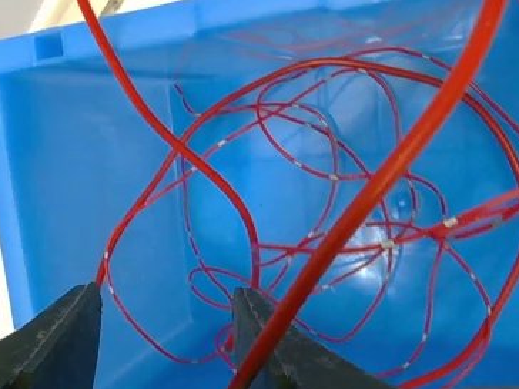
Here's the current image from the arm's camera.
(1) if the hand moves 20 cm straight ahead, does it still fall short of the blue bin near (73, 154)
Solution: No
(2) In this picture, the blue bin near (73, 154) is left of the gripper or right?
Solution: Pretty sure it's left.
